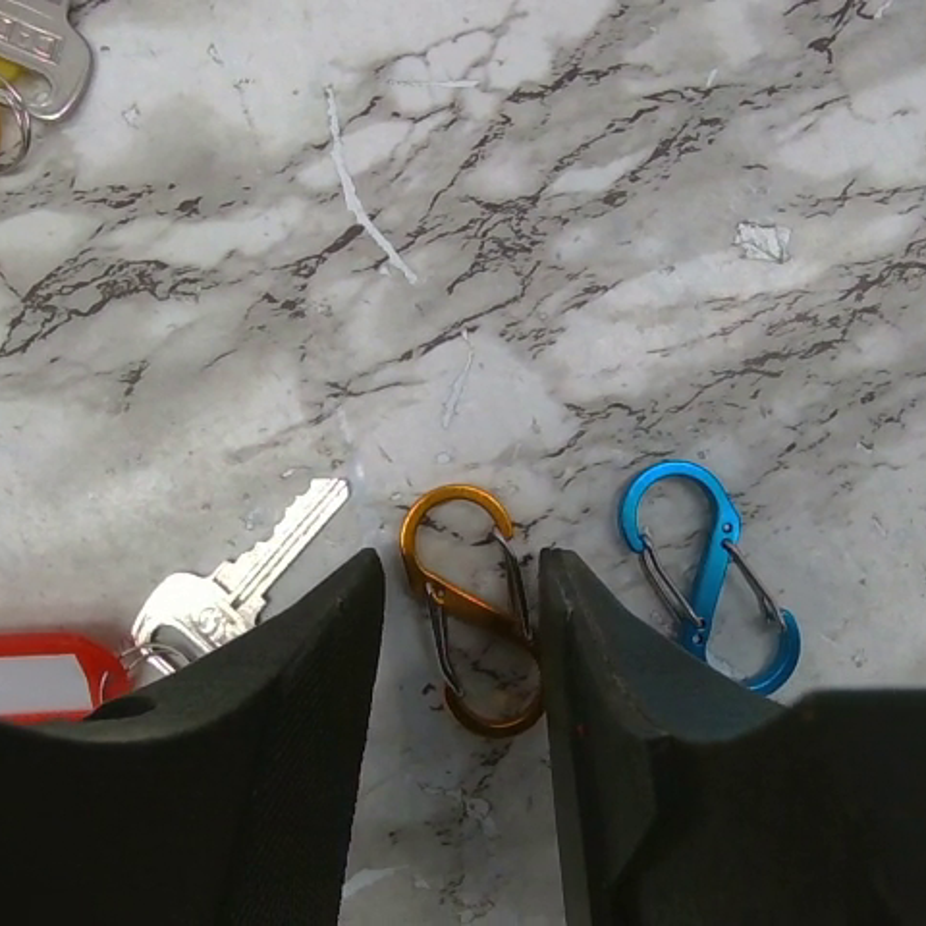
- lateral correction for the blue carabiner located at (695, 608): Right.
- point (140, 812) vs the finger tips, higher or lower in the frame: Lower.
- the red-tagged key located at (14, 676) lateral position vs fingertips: Left 8.6 cm.
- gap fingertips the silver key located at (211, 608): 5.1 cm.
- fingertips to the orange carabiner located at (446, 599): 0.8 cm.
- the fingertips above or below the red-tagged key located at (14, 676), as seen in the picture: Above.
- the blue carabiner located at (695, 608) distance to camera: 15.0 cm.
